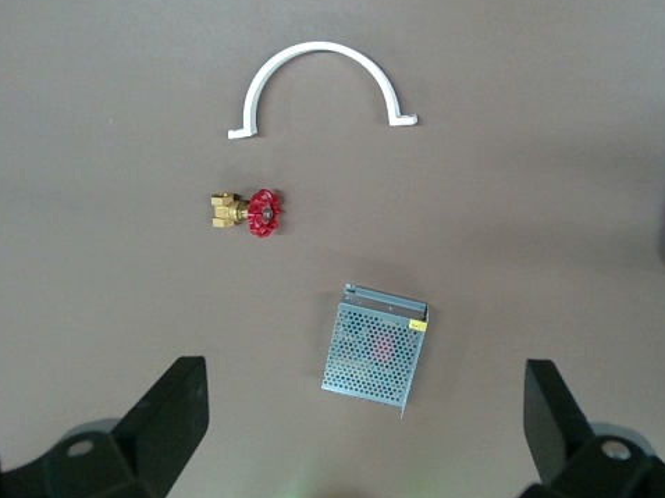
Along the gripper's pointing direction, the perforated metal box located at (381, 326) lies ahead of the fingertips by 417 millimetres.
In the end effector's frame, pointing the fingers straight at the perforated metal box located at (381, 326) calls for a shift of 10 millimetres left and 129 millimetres down.
